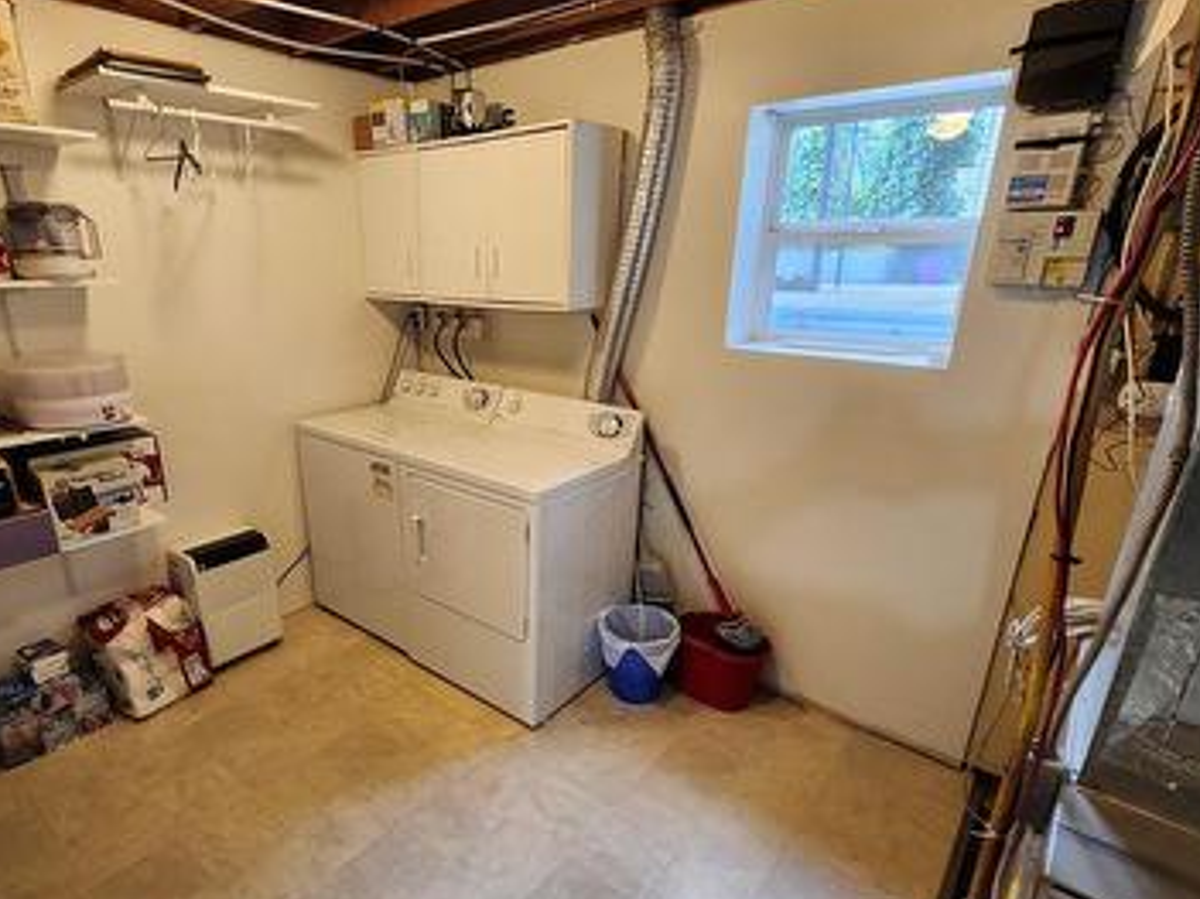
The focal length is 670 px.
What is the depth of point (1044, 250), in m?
1.713
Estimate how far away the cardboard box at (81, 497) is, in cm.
211.7
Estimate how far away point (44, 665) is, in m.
2.320
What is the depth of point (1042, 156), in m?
1.665
